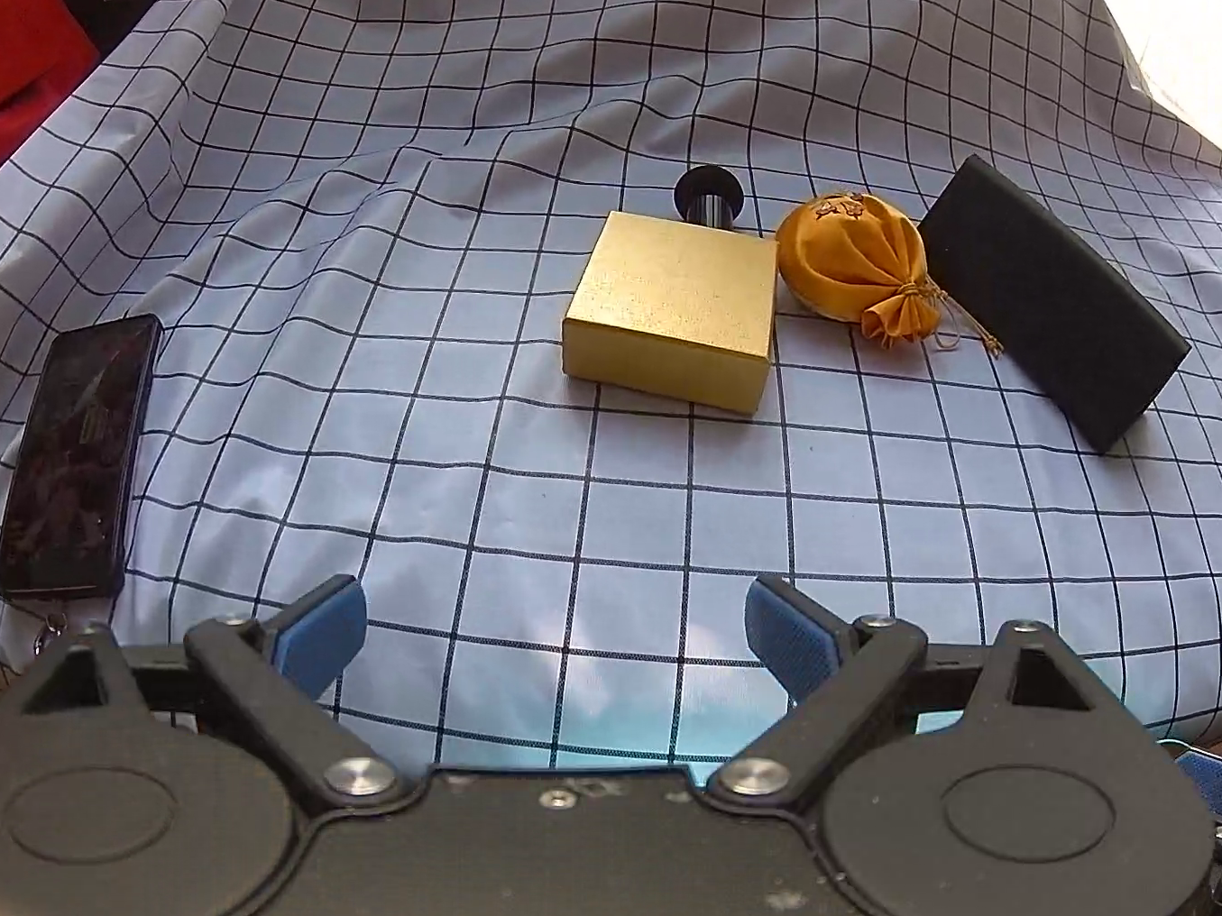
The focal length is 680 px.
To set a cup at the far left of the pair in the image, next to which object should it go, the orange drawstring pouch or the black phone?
The black phone

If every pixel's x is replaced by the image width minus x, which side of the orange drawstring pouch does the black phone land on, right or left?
Right

